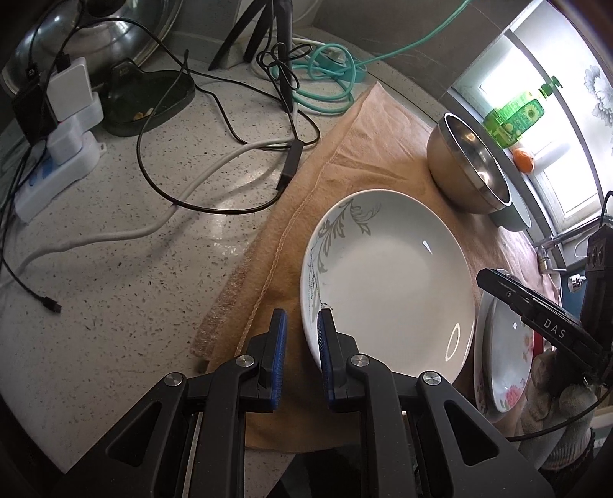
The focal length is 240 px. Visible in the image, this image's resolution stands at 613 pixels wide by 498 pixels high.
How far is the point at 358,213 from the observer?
7.26 inches

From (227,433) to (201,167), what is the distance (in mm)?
222

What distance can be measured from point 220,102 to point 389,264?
277mm

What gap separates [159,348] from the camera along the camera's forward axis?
14.5cm

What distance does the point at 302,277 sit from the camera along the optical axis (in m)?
0.135

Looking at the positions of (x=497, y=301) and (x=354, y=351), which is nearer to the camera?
(x=354, y=351)

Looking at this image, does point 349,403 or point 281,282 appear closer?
point 349,403

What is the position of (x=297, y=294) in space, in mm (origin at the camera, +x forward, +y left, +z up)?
(163, 3, -28)

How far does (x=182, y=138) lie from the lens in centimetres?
21.0

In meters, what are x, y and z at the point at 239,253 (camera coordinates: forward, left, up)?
(0.191, 0.052, 0.001)

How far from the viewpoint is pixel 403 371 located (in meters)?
0.165

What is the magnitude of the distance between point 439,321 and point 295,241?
0.502 ft

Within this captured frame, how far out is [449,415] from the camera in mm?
51

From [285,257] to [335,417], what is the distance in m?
0.131

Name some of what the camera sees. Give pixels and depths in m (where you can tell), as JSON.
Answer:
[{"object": "steel bowl", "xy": [467, 164], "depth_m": 0.189}, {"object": "tan towel", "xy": [364, 153], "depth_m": 0.231}, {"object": "power strip", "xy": [57, 168]}]

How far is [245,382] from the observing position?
71mm

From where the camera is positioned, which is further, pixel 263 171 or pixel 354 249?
pixel 263 171

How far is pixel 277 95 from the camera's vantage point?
279 mm
